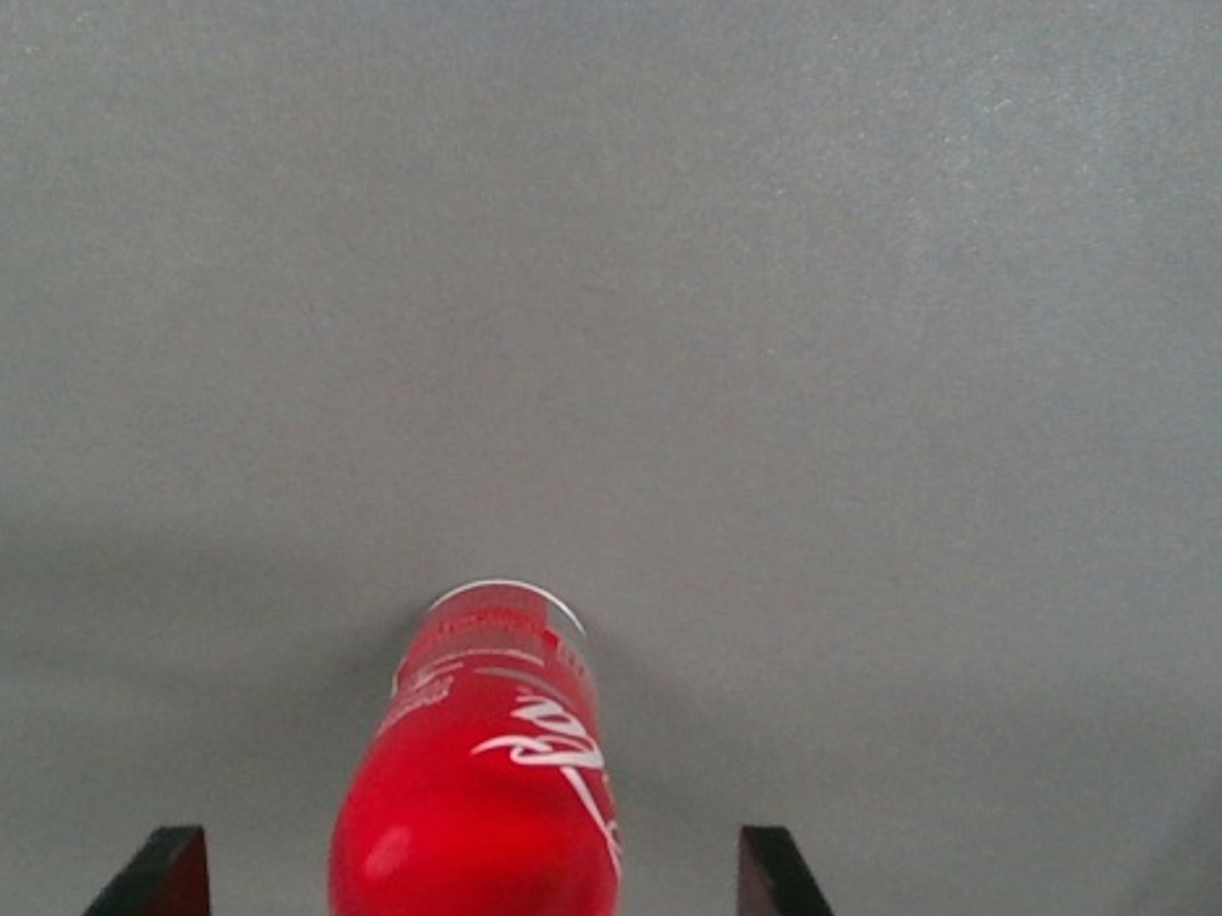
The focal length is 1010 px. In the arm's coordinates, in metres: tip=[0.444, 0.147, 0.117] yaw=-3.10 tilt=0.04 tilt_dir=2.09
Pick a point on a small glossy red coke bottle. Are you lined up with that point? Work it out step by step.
Small glossy red coke bottle: pixel (477, 833)
Spot straight below the gripper: (462, 855)
Error right in the picture ≈ 0.002 m
Error up in the picture ≈ 0.000 m
Picture right, in the arm's axes = (cos(yaw), sin(yaw)) = (cos(-3.10), sin(-3.10)) = (-0.999, -0.042)
Picture up, in the arm's axes = (-sin(yaw), cos(yaw)) = (0.042, -0.999)
Move = error right * picture right + error up * picture up = 0.002 * (-0.999, -0.042) + 0.000 * (0.042, -0.999) = (-0.002, 0.000) m
Target = tip + move = (0.444, 0.147) + (-0.002, 0.000) = (0.442, 0.147) m
Distance to move = sqrt((-0.002)^2 + 0.000^2) = 0.002 m
Lined up (within 0.02 m)? 0.002 < 0.02, so yes
